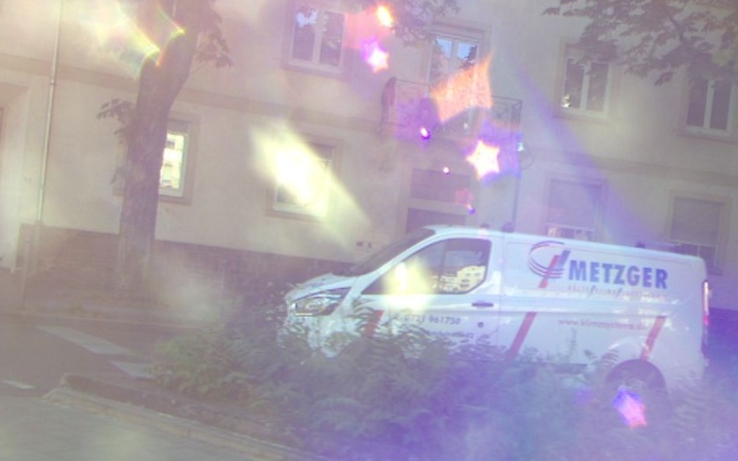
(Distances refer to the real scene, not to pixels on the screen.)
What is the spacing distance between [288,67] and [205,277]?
15.2ft

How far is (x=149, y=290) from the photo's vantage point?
1664cm

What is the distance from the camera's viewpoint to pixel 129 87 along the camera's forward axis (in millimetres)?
20039

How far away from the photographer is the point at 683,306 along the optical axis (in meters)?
10.1

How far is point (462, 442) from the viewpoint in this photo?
20.7 ft

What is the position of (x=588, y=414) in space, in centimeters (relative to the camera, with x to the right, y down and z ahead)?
(155, 125, 643)

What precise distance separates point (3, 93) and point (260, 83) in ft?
15.9

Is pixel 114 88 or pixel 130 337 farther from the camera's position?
pixel 114 88

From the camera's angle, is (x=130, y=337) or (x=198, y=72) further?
(x=198, y=72)

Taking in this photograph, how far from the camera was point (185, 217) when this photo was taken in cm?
2033

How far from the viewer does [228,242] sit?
20.5 m

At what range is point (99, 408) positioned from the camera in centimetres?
791

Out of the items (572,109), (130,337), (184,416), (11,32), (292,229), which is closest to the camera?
(184,416)

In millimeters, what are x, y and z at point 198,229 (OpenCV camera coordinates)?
(-3478, 3, 20398)

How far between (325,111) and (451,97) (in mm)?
2880

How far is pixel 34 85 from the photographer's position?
1952cm

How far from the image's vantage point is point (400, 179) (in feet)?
69.4

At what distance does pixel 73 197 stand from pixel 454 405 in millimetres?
15038

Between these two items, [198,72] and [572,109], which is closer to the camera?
[198,72]

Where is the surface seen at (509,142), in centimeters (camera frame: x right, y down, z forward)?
(310, -185, 2042)

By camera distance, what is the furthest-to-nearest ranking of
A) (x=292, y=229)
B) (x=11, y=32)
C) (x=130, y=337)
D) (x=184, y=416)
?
(x=292, y=229)
(x=11, y=32)
(x=130, y=337)
(x=184, y=416)

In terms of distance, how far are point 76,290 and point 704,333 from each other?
12125 mm

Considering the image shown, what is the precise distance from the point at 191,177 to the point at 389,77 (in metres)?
4.73
